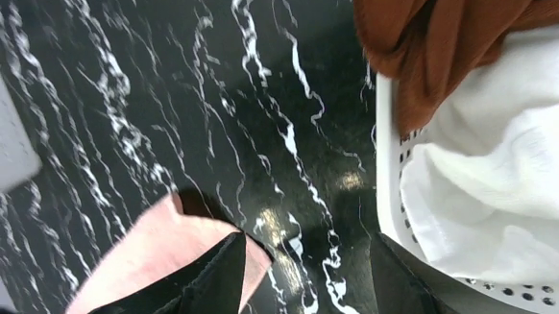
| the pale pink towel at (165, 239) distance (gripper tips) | 36 centimetres. |
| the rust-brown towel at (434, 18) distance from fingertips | 14 centimetres. |
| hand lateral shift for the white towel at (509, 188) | Right by 13 centimetres. |
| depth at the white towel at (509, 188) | 25 centimetres. |
